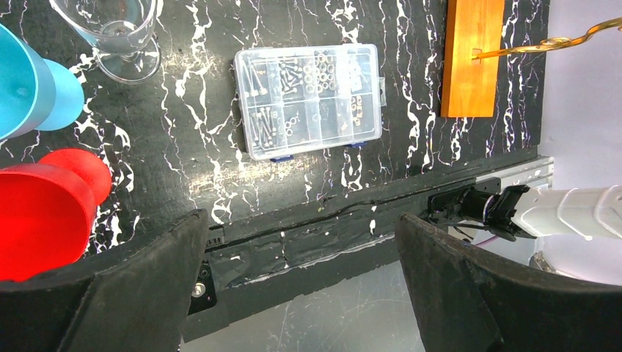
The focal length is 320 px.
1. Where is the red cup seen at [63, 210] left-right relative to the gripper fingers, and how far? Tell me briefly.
190 millimeters left, approximately.
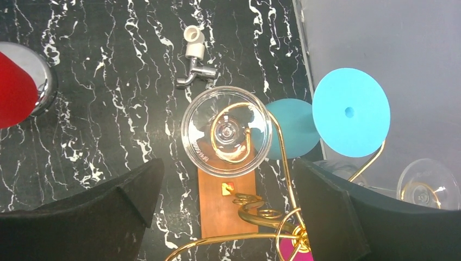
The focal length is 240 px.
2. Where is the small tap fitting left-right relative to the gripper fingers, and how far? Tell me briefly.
46 millimeters left, approximately.
